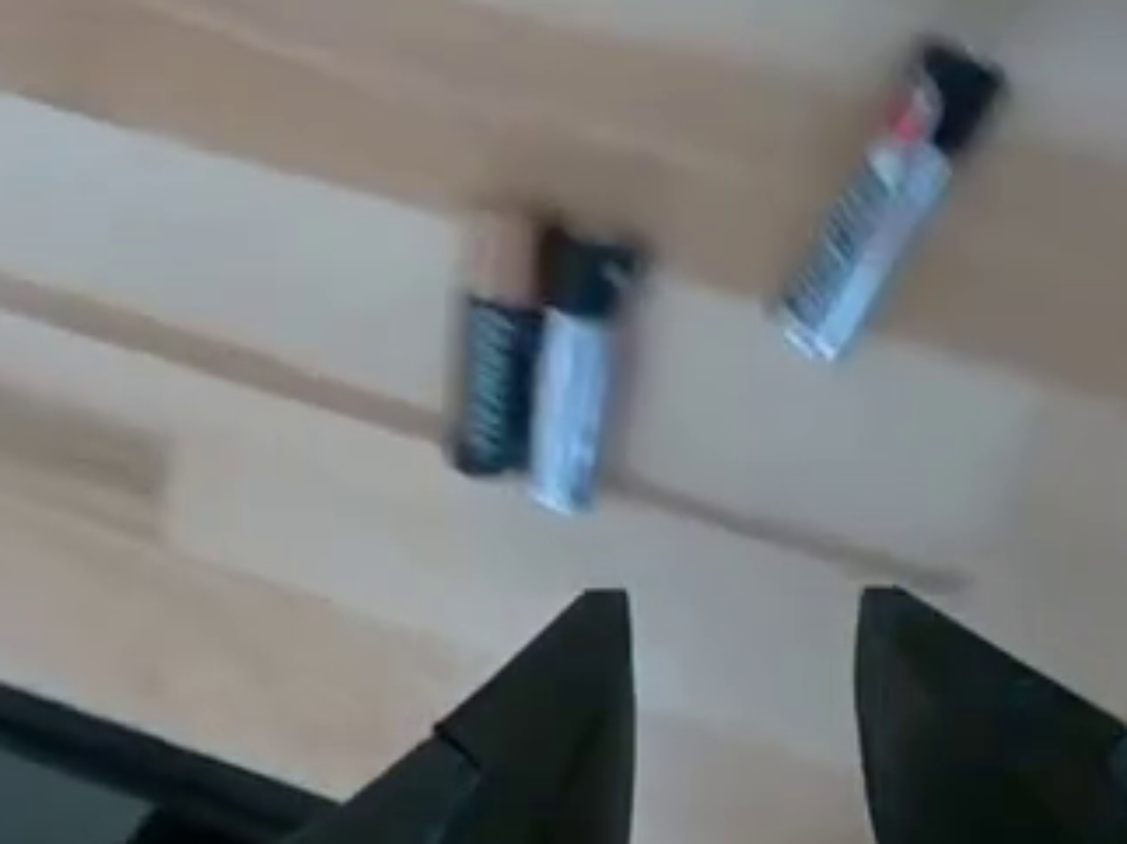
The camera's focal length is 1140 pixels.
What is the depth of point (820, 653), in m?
0.218
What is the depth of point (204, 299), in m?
0.216
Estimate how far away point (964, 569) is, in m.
0.204
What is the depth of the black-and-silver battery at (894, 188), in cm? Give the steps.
Physical size: about 5.1 cm
Endpoints: (804, 352), (967, 58)
Size in pixels = sqrt((967 - 804)^2 + (352 - 58)^2) = 336 px
Depth = focal length * physical size / size in pixels = 1140 * 5.1 / 336 = 17.3 cm
